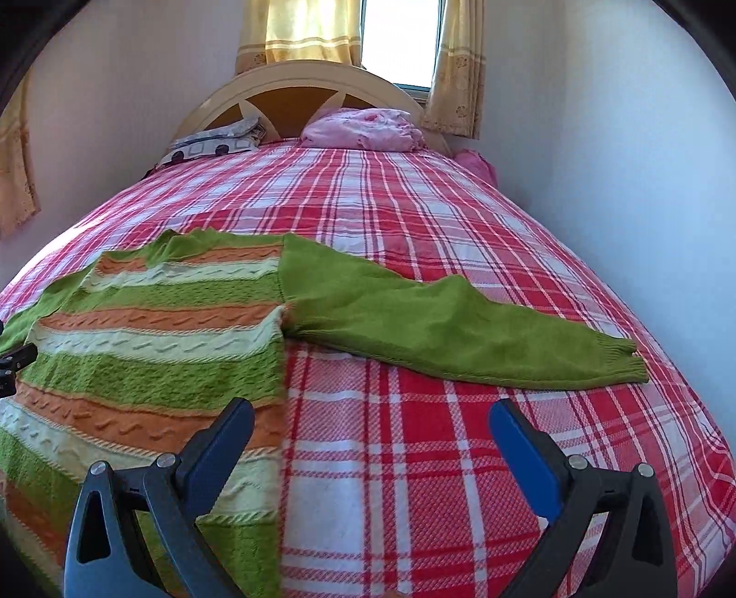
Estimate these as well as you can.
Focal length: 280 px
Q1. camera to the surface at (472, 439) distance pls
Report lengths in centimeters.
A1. 15.4 cm

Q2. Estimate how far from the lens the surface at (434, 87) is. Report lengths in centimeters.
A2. 129.5 cm

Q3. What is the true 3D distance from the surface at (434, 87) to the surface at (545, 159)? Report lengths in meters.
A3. 0.842 m

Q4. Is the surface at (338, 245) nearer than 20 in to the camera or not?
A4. yes

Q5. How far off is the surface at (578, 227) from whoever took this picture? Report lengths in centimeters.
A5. 120.5 cm

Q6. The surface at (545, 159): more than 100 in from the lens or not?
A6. no

